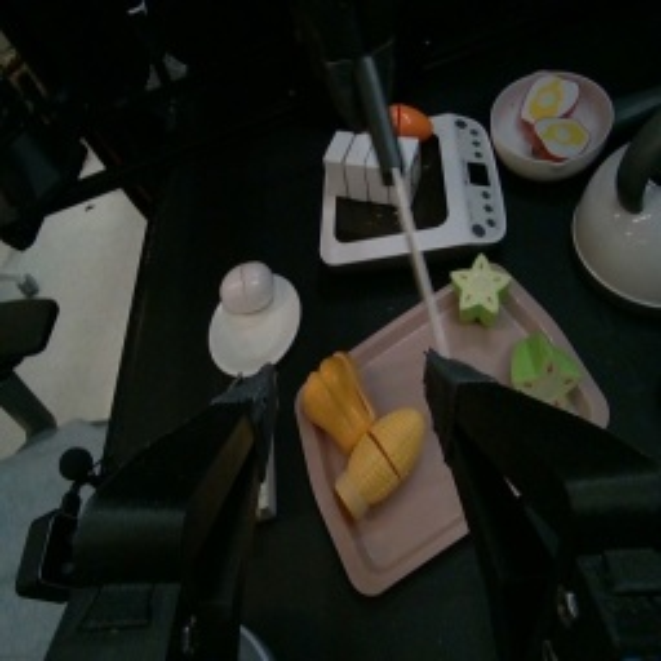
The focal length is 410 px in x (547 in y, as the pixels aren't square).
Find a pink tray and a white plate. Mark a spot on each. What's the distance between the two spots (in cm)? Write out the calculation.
Pink tray: pixel (424, 517), depth ≈ 29.4 cm
White plate: pixel (238, 342), depth ≈ 40.0 cm
Difference across the image ≈ 18.4 cm
Depth difference = 40.0 - 29.4 = 10.6 cm
Straight-line distance = sqrt(difference across the image^2 + depth difference^2) = sqrt(18.4^2 + 10.6^2) = 21.2 cm
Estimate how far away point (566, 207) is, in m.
0.393
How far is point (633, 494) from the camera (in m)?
0.072
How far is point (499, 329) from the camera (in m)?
0.351
